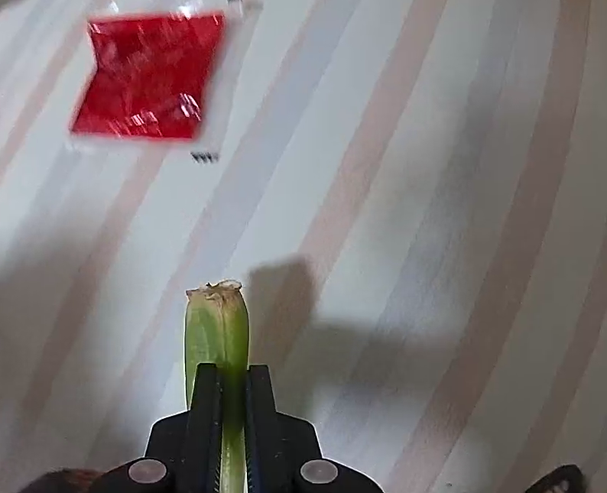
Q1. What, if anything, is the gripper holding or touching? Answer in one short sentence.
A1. It is holding a green, stalk-like piece of vegetable with a brownish end.

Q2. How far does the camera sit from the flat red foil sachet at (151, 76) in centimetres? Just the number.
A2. 18.7

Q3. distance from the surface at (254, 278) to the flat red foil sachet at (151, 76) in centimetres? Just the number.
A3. 9.8

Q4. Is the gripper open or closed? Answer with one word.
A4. Closed

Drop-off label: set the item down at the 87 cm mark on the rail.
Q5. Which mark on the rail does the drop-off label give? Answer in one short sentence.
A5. The label gives the 87 cm mark.

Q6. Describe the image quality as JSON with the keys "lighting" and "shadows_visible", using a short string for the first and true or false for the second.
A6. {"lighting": "dim indoor", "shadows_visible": true}

